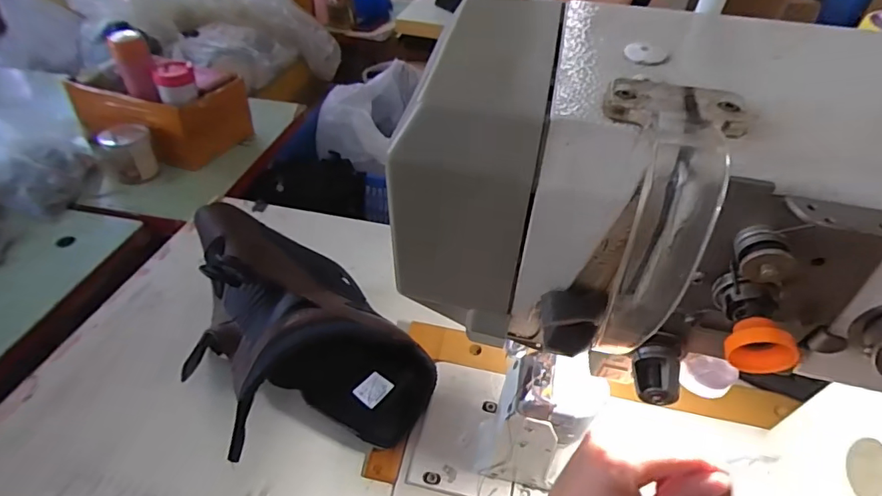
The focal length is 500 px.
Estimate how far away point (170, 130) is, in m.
0.995
